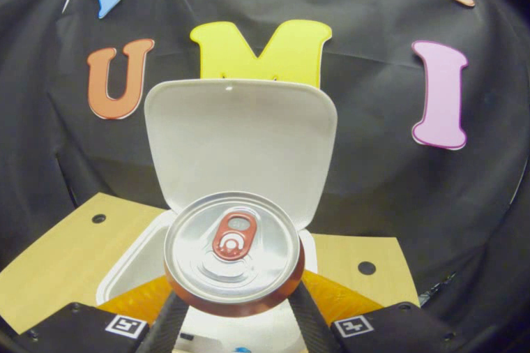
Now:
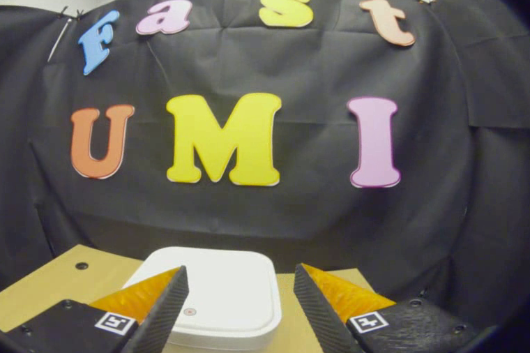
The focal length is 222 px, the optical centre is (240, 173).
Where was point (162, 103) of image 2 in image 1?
[186, 33]
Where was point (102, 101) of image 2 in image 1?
[118, 40]
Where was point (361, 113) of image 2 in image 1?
[428, 58]
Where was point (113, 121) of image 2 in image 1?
[131, 57]
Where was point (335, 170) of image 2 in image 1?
[394, 118]
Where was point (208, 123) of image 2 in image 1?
[240, 50]
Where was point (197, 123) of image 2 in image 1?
[227, 51]
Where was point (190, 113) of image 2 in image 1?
[218, 41]
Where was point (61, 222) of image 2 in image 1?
[82, 169]
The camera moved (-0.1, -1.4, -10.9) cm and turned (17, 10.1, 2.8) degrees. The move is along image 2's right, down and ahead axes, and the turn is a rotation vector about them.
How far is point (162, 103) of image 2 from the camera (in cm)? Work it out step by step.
Match in image 1: (186, 33)
Lens distortion: too large to triangulate
Depth ≈ 64.5 cm
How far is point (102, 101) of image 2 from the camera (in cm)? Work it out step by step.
Match in image 1: (118, 40)
Lens distortion: too large to triangulate
Depth ≈ 65.5 cm
